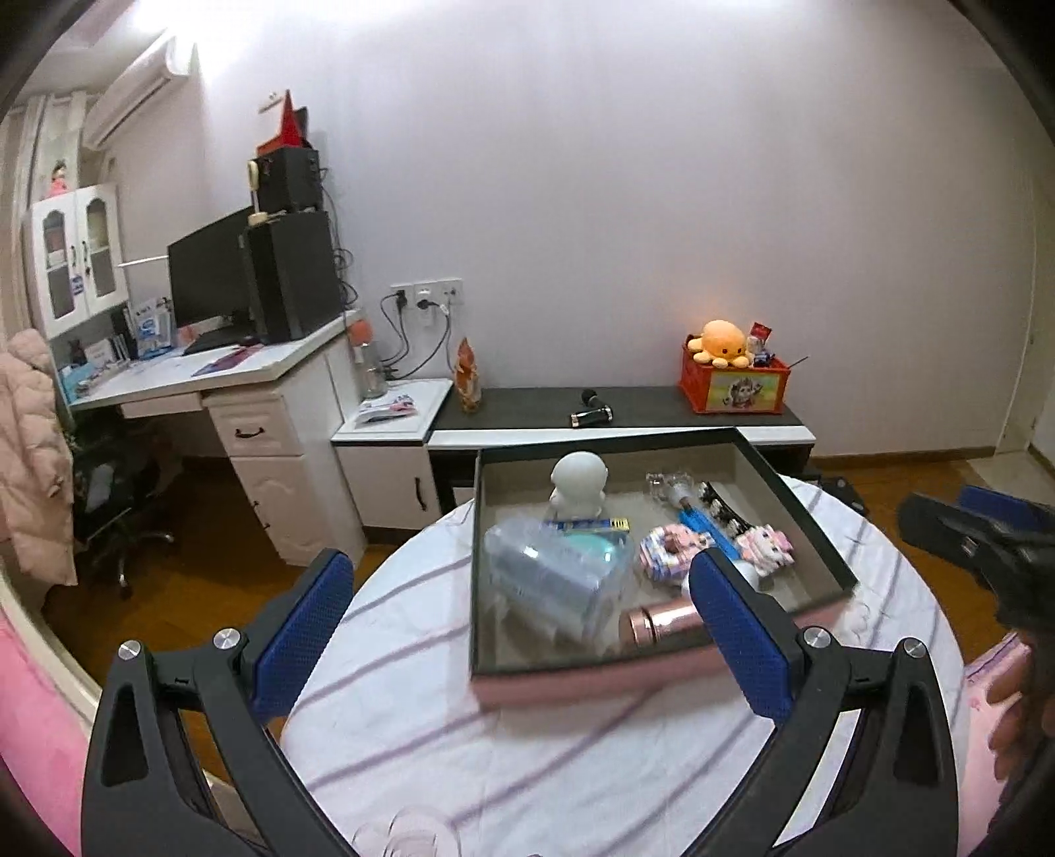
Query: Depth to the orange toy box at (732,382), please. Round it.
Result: Looks like 111 centimetres.
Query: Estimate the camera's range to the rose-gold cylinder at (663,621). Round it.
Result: 22 centimetres.
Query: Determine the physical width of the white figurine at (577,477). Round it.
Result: 4 centimetres or so.
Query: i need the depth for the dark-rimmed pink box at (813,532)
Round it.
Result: The camera is 26 centimetres from the dark-rimmed pink box at (813,532).
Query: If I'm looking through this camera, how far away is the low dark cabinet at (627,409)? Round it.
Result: Approximately 121 centimetres.
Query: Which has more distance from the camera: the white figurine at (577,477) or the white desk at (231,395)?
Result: That's the white desk.
